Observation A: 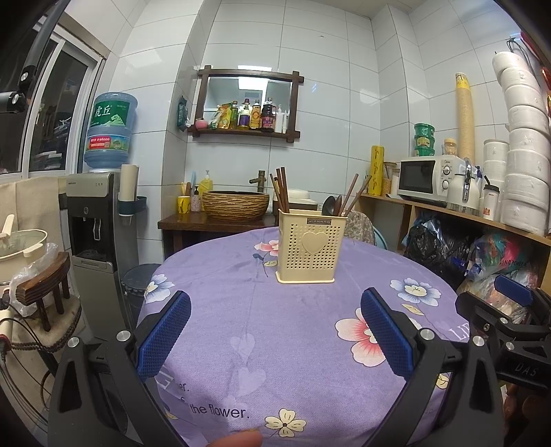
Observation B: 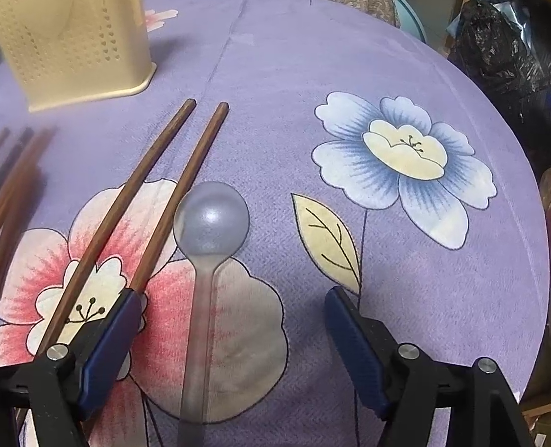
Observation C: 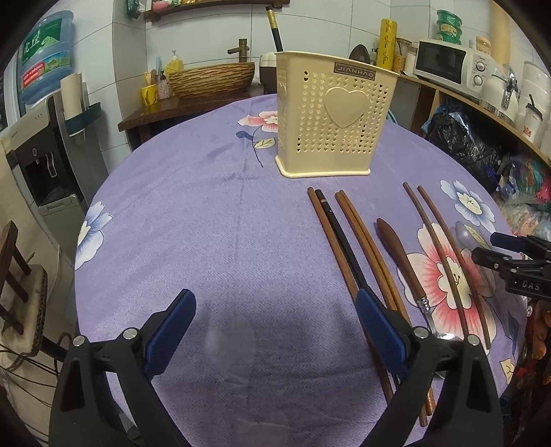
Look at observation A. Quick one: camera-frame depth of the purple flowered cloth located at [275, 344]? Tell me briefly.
About 26.4cm.
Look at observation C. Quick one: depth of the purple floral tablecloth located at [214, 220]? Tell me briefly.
Depth: 20.1cm.
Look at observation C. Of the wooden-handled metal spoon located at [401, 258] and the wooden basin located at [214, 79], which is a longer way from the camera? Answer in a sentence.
I'd go with the wooden basin.
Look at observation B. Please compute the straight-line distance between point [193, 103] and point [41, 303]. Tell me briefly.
About 16.7cm, straight-line.
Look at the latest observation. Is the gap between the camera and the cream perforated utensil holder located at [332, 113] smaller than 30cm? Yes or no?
yes
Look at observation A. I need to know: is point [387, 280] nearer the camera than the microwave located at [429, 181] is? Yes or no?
yes
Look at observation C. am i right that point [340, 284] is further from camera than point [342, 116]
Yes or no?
no
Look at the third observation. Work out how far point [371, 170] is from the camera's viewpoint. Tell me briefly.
Somewhere near 28.7cm.
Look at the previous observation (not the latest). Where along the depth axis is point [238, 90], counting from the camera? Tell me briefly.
Approximately 22.0cm.
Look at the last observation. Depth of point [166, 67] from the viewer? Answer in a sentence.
It's about 73.9cm away.
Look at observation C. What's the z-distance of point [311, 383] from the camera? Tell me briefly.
10.6cm, roughly.
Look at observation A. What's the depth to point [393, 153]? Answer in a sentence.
It's roughly 132.4cm from the lens.
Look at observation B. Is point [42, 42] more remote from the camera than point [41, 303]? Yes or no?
yes
